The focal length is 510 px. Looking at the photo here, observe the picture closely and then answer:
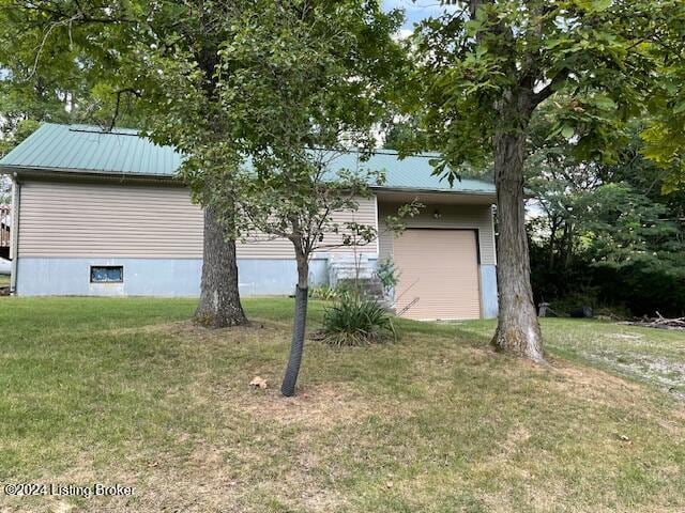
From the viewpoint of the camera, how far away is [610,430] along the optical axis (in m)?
3.89

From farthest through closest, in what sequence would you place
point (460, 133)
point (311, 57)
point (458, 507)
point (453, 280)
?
point (453, 280) → point (460, 133) → point (311, 57) → point (458, 507)

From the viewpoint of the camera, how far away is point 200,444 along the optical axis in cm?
327

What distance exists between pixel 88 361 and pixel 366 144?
321 cm

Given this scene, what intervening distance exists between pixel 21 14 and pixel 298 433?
5834 mm

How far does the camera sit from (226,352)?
5.21 metres

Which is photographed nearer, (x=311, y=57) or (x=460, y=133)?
(x=311, y=57)

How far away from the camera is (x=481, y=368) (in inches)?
198

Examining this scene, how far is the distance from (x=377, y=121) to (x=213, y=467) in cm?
481

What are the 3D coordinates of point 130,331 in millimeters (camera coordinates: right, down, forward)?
(-2553, 907, 6105)

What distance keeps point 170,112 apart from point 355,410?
8.57 feet

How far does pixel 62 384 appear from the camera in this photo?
401 cm

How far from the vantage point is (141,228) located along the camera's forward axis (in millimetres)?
12445

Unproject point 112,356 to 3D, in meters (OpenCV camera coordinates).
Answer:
(-2.22, 0.97, 4.91)

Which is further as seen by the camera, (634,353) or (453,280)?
(453,280)

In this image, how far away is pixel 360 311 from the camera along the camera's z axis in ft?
19.7

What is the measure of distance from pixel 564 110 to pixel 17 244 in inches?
466

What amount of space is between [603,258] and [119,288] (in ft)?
44.4

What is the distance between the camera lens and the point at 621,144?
16.9ft

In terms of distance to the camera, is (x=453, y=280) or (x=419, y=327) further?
(x=453, y=280)

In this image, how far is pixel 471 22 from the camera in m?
4.22

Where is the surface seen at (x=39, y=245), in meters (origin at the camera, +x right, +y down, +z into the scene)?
(-6.97, -0.26, 11.67)

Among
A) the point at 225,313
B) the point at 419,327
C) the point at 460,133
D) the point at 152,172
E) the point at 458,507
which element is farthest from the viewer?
the point at 152,172
